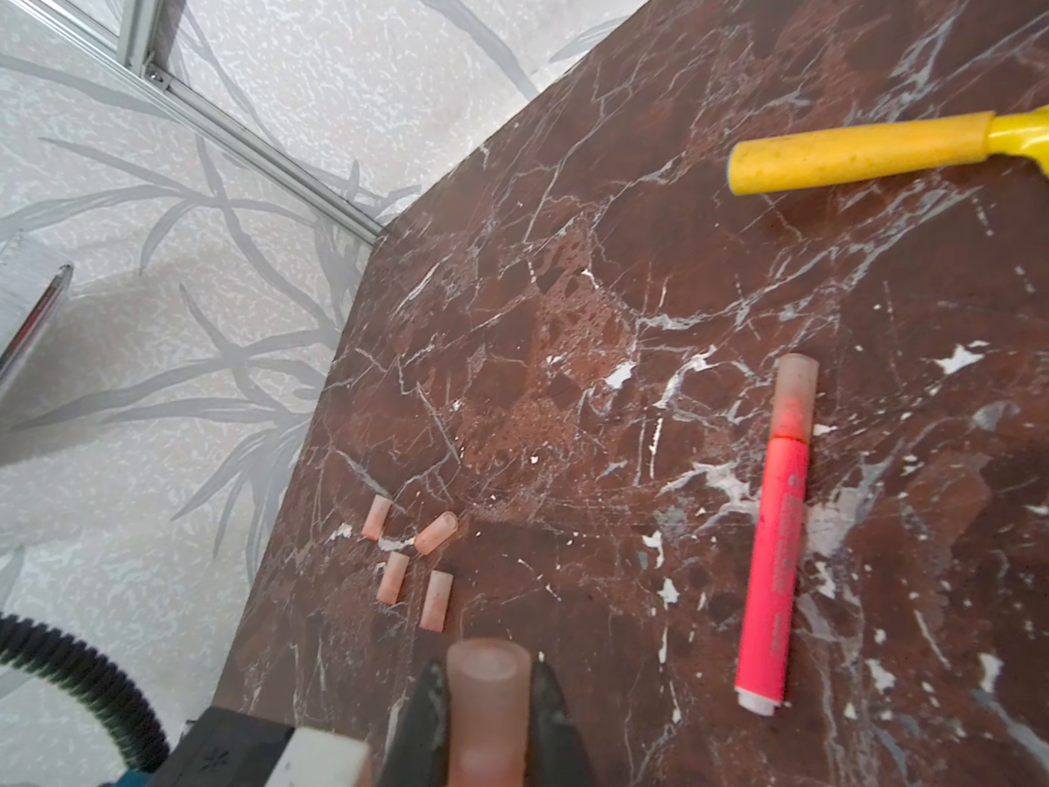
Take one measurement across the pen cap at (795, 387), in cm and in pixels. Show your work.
Real size ≈ 3.5 cm
Edges: (790, 437), (799, 354)
Size in pixels = √((799 − 790)² + (437 − 354)²) = 83 px
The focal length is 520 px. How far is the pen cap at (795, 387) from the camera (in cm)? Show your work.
Distance = focal length × real size ÷ size in pixels = 520 × 3.5 ÷ 83 = 21.9 cm
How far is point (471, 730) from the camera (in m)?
0.091
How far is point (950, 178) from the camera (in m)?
0.219
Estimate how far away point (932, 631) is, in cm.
16.9
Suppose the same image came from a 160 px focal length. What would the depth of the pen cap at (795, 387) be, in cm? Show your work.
Distance = focal length × real size ÷ size in pixels = 160 × 3.5 ÷ 83 = 6.7 cm
